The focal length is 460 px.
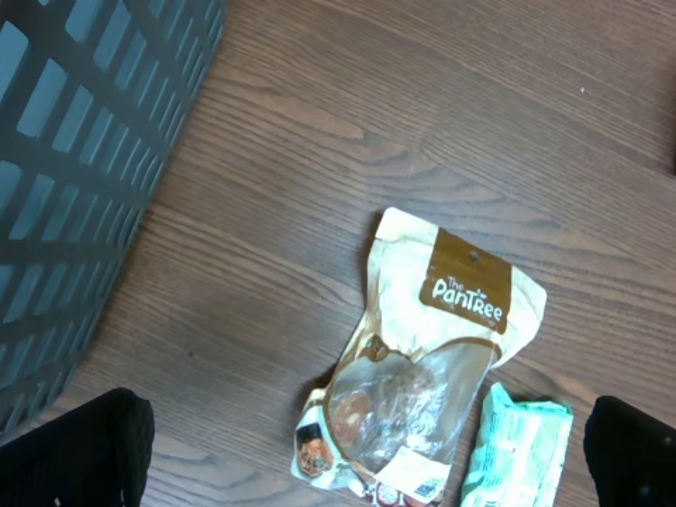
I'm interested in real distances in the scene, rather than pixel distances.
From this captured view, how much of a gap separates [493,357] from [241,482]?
218 millimetres

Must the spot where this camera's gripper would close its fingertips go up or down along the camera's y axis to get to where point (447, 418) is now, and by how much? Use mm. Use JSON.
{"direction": "down", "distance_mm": 86}

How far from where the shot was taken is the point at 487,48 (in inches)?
15.31

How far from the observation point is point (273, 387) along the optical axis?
36.4 cm

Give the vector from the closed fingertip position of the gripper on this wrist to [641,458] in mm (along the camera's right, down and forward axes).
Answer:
(47, 1, -20)

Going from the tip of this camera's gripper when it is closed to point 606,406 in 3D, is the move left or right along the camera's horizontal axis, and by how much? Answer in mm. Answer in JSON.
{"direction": "right", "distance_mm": 48}

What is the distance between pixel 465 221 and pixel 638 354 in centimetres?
19.7

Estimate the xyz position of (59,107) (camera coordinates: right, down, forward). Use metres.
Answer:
(-0.105, -0.055, 0.178)

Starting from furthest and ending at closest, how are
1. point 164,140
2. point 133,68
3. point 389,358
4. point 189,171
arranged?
point 189,171 → point 389,358 → point 164,140 → point 133,68

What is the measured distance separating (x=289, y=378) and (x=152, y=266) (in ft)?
0.449

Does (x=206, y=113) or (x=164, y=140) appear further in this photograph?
(x=206, y=113)

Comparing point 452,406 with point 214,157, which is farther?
point 214,157

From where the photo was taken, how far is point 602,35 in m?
0.398

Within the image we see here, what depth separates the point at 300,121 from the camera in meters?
0.374

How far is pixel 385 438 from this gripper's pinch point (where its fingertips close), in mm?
252

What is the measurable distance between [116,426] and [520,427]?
332mm

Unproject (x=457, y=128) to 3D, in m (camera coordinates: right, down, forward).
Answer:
(0.102, -0.106, 0.384)

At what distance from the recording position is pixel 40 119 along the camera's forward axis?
16.9cm

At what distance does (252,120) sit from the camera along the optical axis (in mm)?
371

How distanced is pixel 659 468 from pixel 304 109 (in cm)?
35.0

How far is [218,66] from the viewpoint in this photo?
37.1cm

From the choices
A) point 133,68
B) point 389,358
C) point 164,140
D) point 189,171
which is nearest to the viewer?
point 133,68

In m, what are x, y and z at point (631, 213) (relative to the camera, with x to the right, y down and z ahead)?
(0.263, -0.036, 0.392)

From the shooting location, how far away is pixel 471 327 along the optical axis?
0.326 metres

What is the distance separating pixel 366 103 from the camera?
14.92 inches

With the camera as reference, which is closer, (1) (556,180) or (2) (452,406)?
(2) (452,406)

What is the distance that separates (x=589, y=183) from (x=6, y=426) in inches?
17.72
